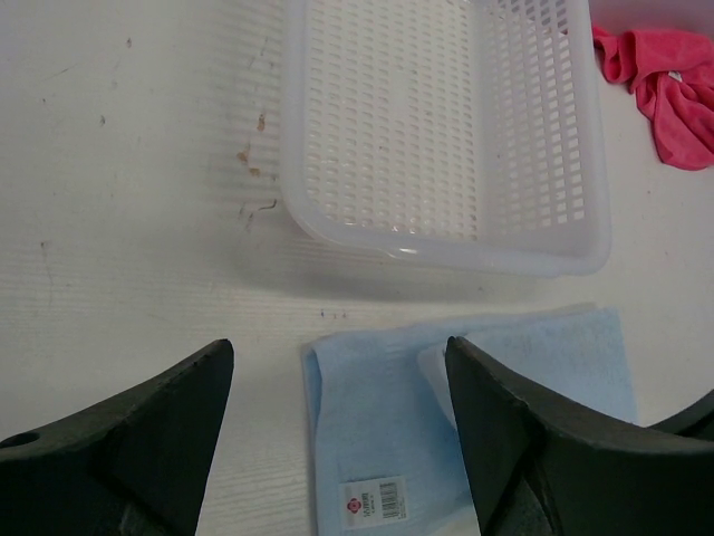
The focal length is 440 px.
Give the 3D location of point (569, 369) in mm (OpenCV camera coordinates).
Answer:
(209, 99, 440)

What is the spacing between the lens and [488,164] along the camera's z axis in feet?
1.386

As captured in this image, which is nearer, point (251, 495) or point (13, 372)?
point (13, 372)

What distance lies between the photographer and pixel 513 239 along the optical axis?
0.394 m

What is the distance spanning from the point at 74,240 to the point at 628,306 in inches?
21.40

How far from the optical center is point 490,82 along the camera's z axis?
43.2 cm

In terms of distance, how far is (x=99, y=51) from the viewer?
0.290 metres

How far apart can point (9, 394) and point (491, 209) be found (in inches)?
15.20

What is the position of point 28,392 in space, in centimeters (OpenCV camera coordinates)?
(-19.1, 6.9, 24.4)

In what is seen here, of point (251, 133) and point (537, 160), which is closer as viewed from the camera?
point (251, 133)

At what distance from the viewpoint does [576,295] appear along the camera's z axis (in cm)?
46.3

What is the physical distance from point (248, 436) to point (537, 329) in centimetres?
28.9

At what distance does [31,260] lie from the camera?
0.255 metres

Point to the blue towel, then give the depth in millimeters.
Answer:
[374,408], 335 millimeters

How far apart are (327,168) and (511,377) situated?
27.6 centimetres

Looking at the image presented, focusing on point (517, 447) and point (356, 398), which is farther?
point (356, 398)

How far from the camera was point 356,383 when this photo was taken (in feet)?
1.093

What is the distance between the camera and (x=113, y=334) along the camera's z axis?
26.7 centimetres
